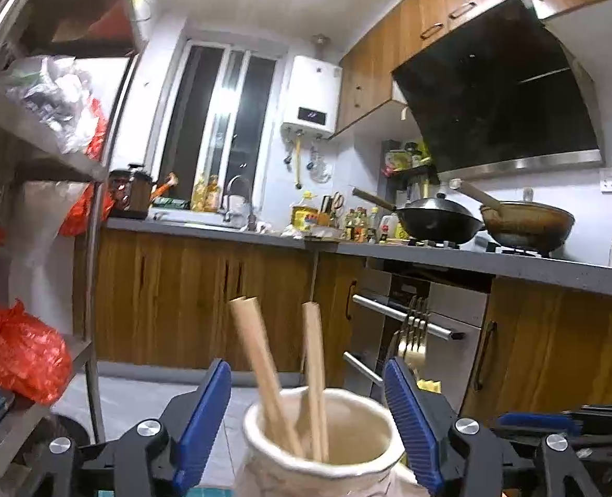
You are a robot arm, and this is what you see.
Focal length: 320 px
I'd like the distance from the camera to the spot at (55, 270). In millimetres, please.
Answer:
Approximately 1026 millimetres
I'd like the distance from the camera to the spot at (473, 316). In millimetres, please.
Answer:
Approximately 622 millimetres
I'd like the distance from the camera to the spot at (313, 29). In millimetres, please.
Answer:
Approximately 2005 millimetres
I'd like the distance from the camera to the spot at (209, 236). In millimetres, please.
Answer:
Approximately 1415 millimetres
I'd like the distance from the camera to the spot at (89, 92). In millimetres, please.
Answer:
Approximately 442 millimetres
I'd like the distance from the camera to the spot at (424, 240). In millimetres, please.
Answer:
Approximately 1180 millimetres
